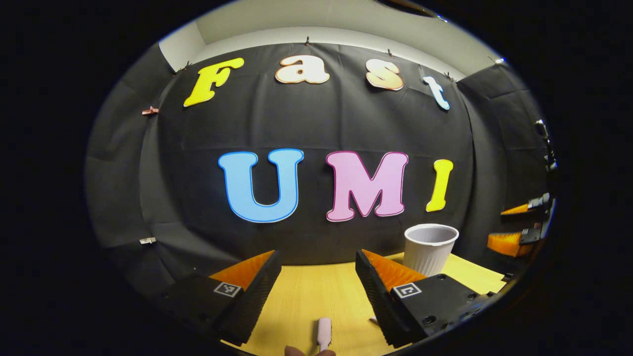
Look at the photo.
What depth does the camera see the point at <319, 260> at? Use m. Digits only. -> 0.620
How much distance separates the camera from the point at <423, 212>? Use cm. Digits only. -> 62.6
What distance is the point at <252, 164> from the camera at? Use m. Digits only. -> 0.510
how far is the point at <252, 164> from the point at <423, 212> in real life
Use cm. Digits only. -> 78.5
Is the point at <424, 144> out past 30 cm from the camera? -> Yes.
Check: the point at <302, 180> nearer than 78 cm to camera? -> Yes.
